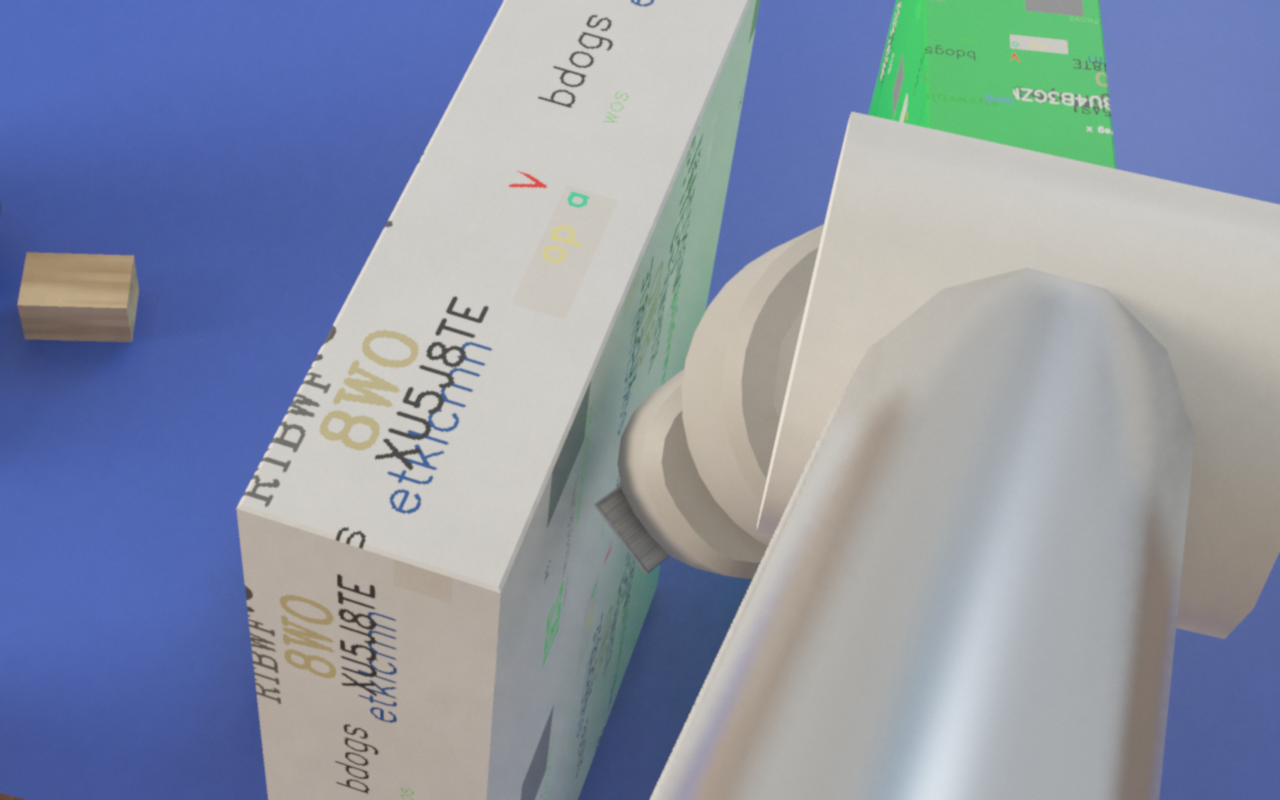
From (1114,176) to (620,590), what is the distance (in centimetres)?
37.4

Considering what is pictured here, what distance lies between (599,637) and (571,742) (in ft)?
0.121

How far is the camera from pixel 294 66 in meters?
0.948

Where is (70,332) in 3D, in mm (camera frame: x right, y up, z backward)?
(-221, 26, -846)

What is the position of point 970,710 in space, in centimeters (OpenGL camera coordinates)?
(3.1, -2.9, -20.3)

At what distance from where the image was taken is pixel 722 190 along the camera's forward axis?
61.9cm

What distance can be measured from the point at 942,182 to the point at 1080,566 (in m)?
0.092

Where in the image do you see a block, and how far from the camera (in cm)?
(78, 297), 83.6 cm

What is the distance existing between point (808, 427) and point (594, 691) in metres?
0.397

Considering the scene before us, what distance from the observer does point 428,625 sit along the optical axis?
460 mm

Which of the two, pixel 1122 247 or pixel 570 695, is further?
pixel 570 695

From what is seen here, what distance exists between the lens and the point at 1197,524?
0.306 meters

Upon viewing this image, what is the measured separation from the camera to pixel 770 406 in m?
0.400

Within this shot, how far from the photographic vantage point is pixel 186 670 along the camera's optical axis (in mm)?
768

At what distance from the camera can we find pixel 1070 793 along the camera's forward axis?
0.658 feet

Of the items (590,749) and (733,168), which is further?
(733,168)

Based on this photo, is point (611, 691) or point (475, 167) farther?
point (611, 691)

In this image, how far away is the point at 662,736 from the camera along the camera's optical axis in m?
0.769
